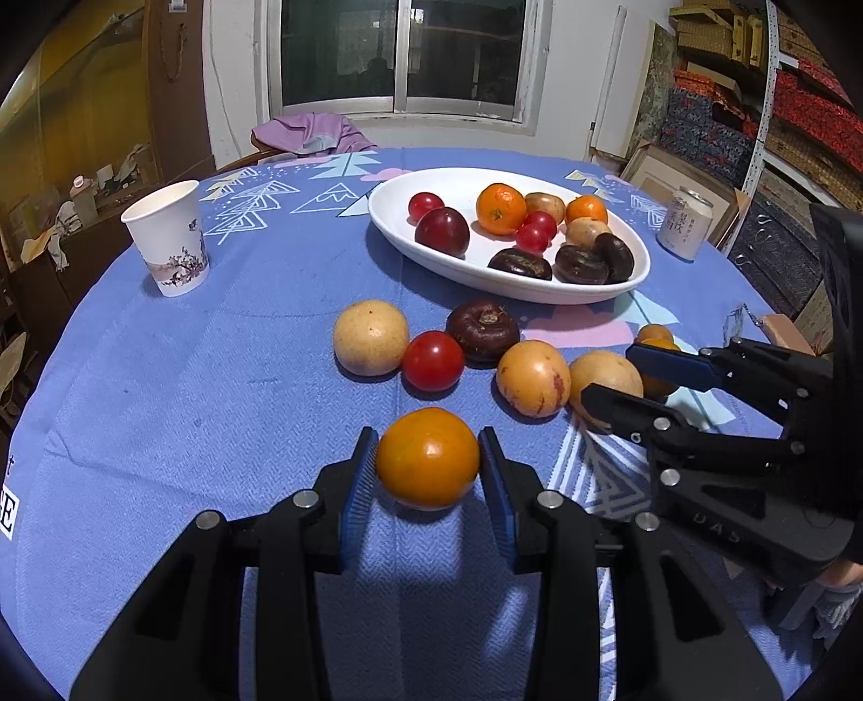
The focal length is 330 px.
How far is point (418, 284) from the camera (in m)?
0.233
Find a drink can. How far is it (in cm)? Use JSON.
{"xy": [684, 229], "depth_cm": 30.2}
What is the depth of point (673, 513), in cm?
7.3
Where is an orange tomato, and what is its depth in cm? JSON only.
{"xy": [426, 463], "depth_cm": 9.9}
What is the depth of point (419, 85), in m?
1.054
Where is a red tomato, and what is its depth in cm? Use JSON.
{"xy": [432, 363], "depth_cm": 15.7}
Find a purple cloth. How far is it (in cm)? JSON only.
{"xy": [310, 132], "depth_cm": 83.6}
